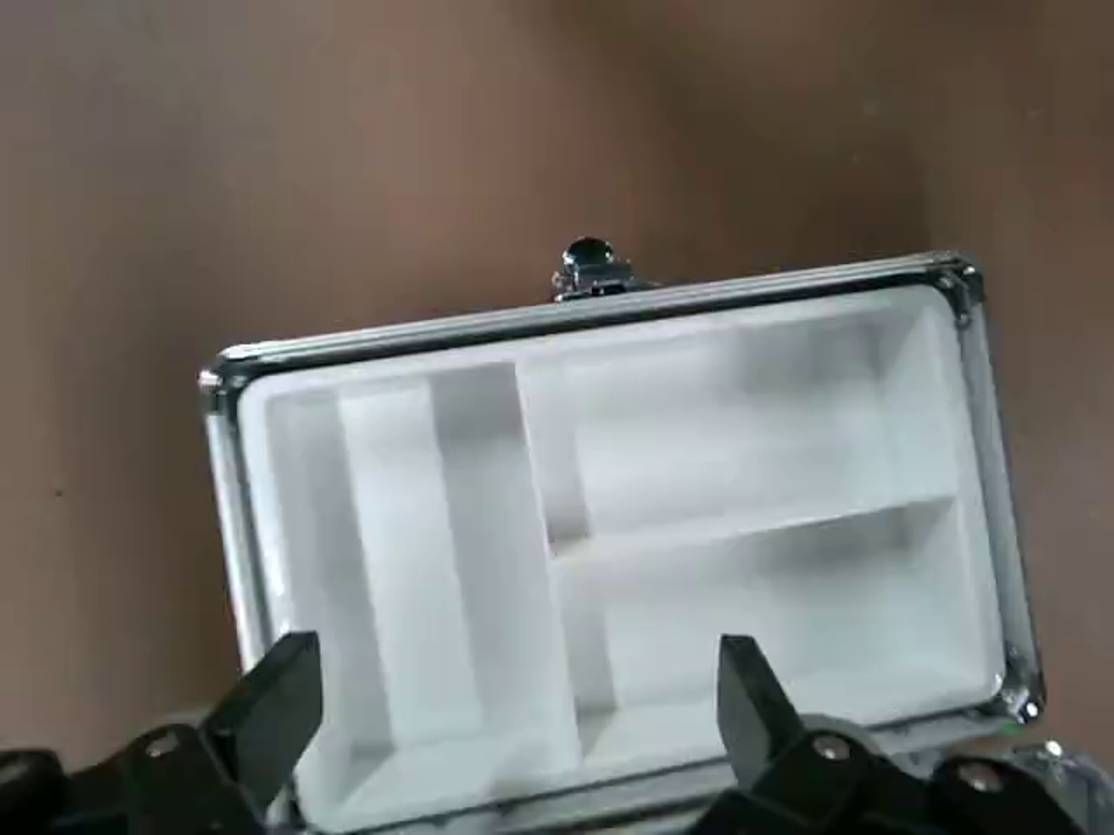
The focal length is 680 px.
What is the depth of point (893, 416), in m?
0.249
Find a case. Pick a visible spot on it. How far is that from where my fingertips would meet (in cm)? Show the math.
Where the fingertips would meet: pixel (524, 646), depth ≈ 15.6 cm
Case: pixel (519, 514), depth ≈ 24.0 cm
Ahead = object depth - fingertip depth = 24.0 - 15.6 = 8.4 cm
Right of the fingertips ≈ -0.6 cm
Down from the fingertips ≈ -2.0 cm
Straight-line distance = √(ahead² + right² + down²) = √(8.4² + (-0.6)² + (-2.0)²) = 8.7 cm
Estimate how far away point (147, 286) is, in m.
0.311
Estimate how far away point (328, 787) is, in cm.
21.0
